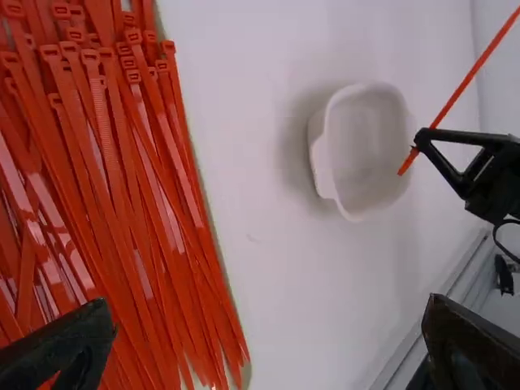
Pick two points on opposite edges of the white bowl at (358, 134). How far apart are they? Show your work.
Actual size ≈ 15.1 cm
Edges: (360, 84), (360, 220)
Apparent size = 220 - 84 = 136 px
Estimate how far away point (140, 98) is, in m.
0.210
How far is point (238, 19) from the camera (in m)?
0.282
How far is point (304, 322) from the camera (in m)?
0.347
